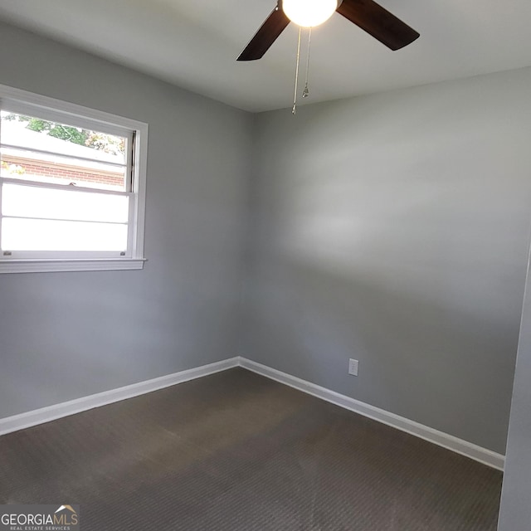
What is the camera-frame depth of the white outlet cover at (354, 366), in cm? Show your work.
Edge pixels: (353, 358), (352, 375)
True size across the view ≈ 13.8 cm
Size in the image = sqrt((353 - 352)^2 + (375 - 358)^2) = 17 px
Focal length ≈ 390 px
Distance from the camera = focal length * true size / size in the image = 390 * 13.8 / 17 = 316.6 cm
